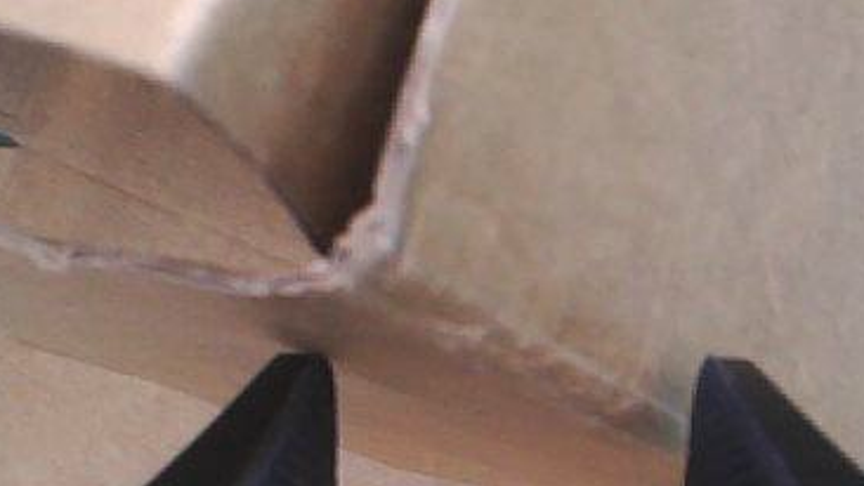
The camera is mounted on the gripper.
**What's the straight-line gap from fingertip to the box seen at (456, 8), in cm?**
5.7

